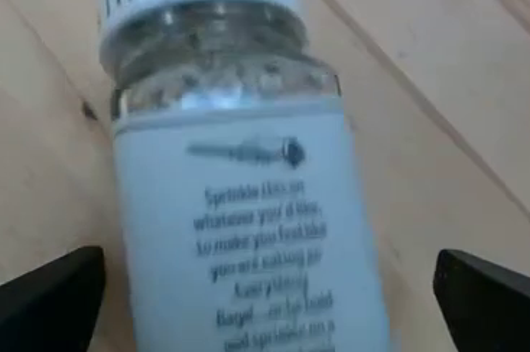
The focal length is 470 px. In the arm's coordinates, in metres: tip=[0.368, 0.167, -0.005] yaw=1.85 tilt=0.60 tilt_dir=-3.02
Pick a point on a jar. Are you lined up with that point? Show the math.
Jar: pixel (259, 309)
Going straight down, the gripper lands at: (274, 267)
Gap right in the image ≈ -0.010 m
Gap up in the image ≈ -0.009 m
Image right, in the arm's axes = (cos(yaw), sin(yaw)) = (cos(1.85), sin(1.85)) = (-0.276, 0.961)
Image up, in the arm's axes = (-sin(yaw), cos(yaw)) = (-0.961, -0.276)
Move = gap right × image right + gap up × image up = -0.010 × (-0.276, 0.961) + (-0.009) × (-0.961, -0.276) = (0.011, -0.007) m
Goal = tip + move = (0.368, 0.167) + (0.011, -0.007) = (0.379, 0.160) m
Length of the move = √(0.011² + (-0.007)²) = 0.013 m
Lined up (within 0.02 m)? 0.013 < 0.02, so yes
